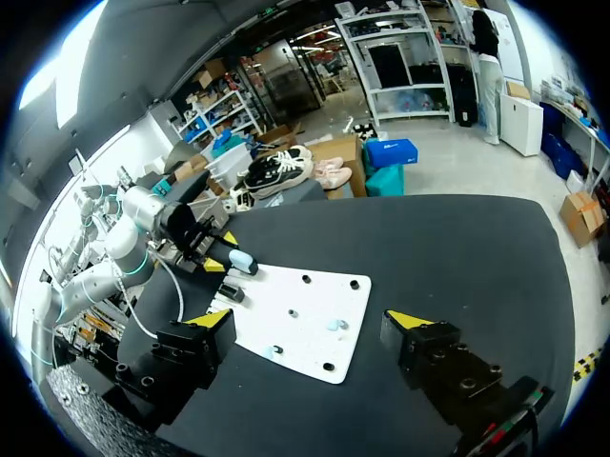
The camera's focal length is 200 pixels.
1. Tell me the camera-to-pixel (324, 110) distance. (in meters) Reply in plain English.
Looks like 4.030 metres.
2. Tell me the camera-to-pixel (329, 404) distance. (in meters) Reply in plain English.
Around 0.187 metres.
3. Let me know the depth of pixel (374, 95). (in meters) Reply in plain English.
Depth: 2.316 metres.
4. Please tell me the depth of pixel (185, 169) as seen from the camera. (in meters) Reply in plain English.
Somewhere near 2.010 metres.
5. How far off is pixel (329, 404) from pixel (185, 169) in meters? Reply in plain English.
Roughly 2.602 metres in a straight line.
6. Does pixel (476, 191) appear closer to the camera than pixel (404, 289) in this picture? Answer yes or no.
no
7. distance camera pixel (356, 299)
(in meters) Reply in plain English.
Close to 0.268 metres.
